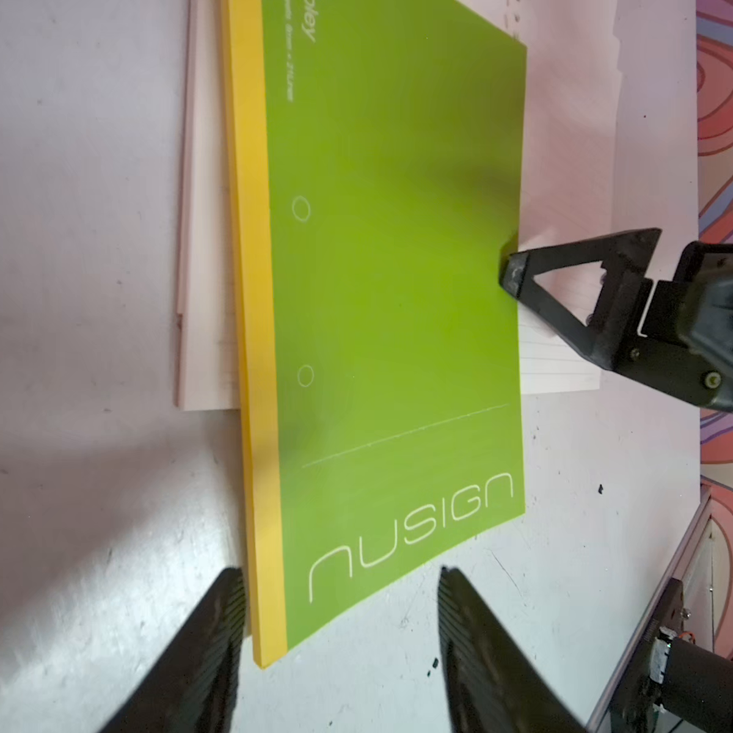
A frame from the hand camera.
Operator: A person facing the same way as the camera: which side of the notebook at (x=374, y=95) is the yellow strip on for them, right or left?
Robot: Left.
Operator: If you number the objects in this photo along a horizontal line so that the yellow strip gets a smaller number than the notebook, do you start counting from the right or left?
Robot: Left.
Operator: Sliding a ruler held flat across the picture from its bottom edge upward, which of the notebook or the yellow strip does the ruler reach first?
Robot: The yellow strip.
